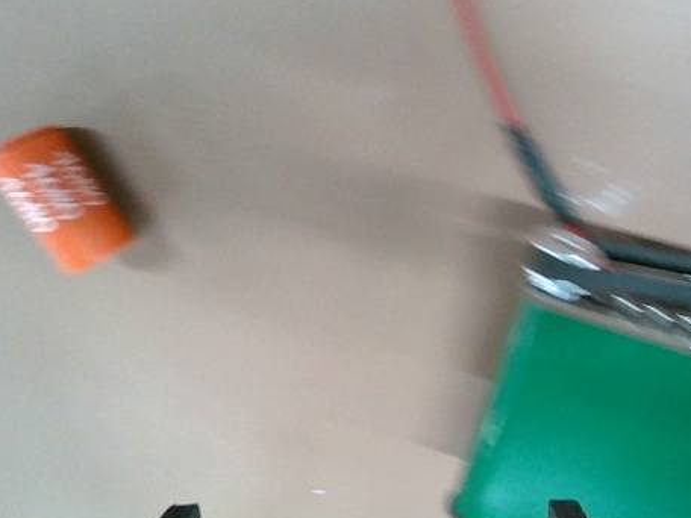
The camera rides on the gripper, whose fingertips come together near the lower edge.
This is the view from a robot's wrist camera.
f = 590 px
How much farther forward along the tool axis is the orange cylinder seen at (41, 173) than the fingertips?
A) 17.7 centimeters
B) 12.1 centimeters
A) 17.7 centimeters
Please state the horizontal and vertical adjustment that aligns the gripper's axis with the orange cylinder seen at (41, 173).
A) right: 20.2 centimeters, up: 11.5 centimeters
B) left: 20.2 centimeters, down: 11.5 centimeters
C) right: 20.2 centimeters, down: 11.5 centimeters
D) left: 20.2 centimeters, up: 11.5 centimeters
D) left: 20.2 centimeters, up: 11.5 centimeters
